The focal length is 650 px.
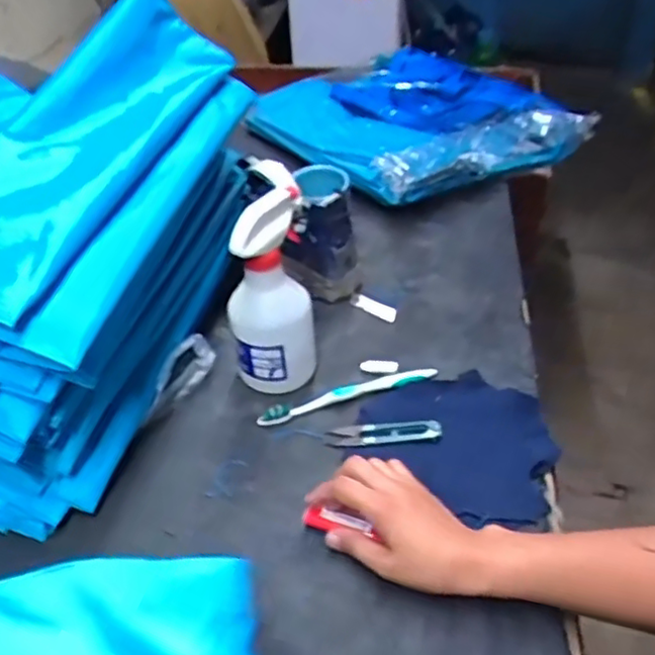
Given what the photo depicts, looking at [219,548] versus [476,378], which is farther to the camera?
[476,378]

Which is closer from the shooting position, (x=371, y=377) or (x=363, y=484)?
(x=363, y=484)

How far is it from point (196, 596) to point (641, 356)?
1629 mm

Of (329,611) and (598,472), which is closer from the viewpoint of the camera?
(329,611)

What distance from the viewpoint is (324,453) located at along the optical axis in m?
0.592

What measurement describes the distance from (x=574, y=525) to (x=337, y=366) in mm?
1039

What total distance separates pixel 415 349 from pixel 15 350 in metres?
0.387

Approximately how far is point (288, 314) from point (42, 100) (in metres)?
0.283

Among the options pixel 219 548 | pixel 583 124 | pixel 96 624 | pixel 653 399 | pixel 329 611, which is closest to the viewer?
pixel 96 624

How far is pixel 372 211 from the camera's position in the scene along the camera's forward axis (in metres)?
0.880

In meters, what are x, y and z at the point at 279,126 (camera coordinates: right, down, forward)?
(-0.076, -0.318, 1.037)

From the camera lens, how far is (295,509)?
1.793ft

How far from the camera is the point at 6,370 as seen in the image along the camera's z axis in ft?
1.549

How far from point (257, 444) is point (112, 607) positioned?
23.1 centimetres

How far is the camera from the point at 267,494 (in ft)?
1.846

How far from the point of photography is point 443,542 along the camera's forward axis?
0.462 metres

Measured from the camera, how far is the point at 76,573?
0.409 meters

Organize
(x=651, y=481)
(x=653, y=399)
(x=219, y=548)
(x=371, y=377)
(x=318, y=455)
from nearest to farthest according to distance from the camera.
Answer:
1. (x=219, y=548)
2. (x=318, y=455)
3. (x=371, y=377)
4. (x=651, y=481)
5. (x=653, y=399)

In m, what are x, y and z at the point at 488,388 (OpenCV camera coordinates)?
(0.155, 0.059, 0.629)

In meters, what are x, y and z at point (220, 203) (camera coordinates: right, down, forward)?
(-0.118, -0.137, 0.725)

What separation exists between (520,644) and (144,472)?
335 millimetres

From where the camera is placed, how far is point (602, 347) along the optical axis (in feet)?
5.668

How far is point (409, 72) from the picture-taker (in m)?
1.095
